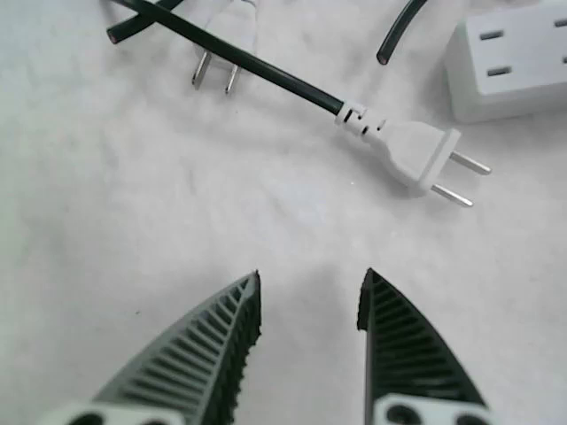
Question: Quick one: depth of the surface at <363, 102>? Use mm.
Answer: Approximately 129 millimetres.

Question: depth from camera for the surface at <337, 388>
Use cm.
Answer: Approximately 12.1 centimetres.

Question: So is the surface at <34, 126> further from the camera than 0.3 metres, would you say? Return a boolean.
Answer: False

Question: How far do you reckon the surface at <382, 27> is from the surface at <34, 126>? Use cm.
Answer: Approximately 12.5 centimetres.

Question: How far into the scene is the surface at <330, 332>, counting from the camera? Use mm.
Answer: Approximately 123 millimetres.

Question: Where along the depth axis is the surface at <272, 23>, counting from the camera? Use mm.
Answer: Approximately 136 millimetres.

